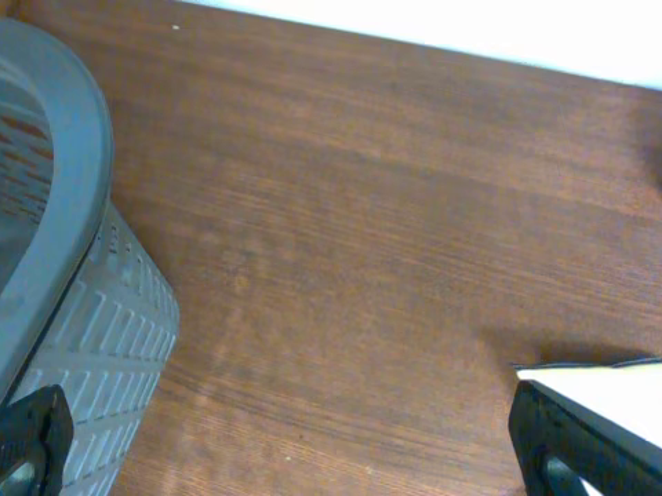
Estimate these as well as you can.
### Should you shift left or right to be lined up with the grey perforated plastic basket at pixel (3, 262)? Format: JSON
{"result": "left"}

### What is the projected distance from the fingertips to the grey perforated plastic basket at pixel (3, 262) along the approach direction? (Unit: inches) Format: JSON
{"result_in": 11.4}

